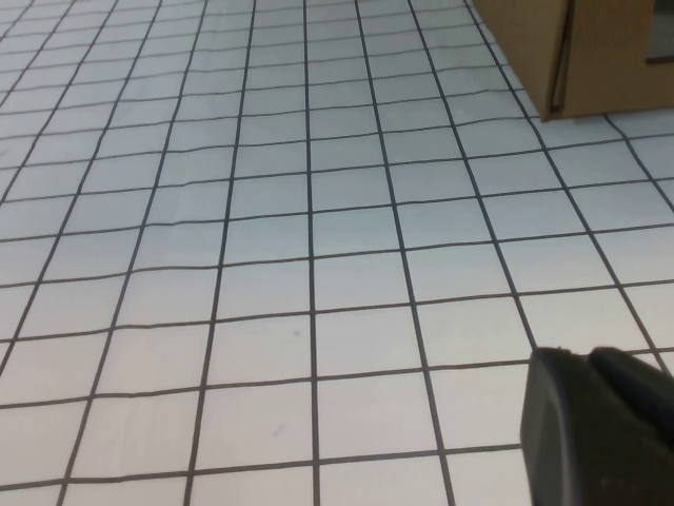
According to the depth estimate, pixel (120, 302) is thirty-one centimetres from the camera.
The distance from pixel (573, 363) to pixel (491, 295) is nineteen centimetres.
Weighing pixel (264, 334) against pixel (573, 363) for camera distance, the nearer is pixel (573, 363).
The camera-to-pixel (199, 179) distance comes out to thirty-eight centimetres.
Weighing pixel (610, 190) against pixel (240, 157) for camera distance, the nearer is pixel (610, 190).
